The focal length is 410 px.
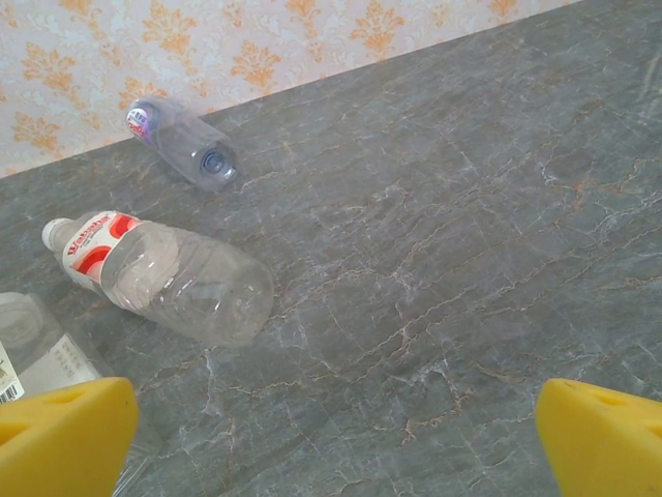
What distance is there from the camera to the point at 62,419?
0.230 feet

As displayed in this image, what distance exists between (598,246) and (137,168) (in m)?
0.450

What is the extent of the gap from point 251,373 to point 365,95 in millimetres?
310

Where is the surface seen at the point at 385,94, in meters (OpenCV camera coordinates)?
(0.053, -0.159, 0.428)

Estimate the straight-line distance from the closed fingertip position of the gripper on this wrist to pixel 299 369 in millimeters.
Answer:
178

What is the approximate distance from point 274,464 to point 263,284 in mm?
110

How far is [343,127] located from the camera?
41.0cm

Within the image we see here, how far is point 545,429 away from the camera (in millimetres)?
91

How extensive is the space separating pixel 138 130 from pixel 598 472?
460mm

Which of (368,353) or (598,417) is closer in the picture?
(598,417)

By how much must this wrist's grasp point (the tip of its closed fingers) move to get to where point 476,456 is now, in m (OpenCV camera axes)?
(0.074, 0.075, 0.117)

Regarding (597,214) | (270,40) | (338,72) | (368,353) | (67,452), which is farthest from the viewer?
(338,72)

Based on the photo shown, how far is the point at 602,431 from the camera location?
7.3 cm

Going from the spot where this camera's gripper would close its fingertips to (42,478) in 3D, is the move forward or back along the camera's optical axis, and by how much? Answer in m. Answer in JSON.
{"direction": "back", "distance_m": 0.027}

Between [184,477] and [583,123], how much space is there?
395 millimetres

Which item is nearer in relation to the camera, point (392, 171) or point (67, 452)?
point (67, 452)

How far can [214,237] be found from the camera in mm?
357

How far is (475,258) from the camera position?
283 mm

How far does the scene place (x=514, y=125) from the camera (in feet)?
1.161

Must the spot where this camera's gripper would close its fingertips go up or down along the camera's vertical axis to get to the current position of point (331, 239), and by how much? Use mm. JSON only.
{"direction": "up", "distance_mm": 39}

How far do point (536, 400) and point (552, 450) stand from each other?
0.151 meters

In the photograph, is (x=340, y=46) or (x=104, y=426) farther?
(x=340, y=46)

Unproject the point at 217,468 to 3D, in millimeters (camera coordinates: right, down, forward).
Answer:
(-69, 132, 237)

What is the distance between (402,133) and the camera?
38.3cm

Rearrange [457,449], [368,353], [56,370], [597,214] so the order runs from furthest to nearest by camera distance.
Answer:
[56,370]
[597,214]
[368,353]
[457,449]

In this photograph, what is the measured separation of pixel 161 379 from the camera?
0.928ft

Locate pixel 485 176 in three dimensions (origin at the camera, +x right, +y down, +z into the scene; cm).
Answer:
(12.1, -5.5, 32.5)
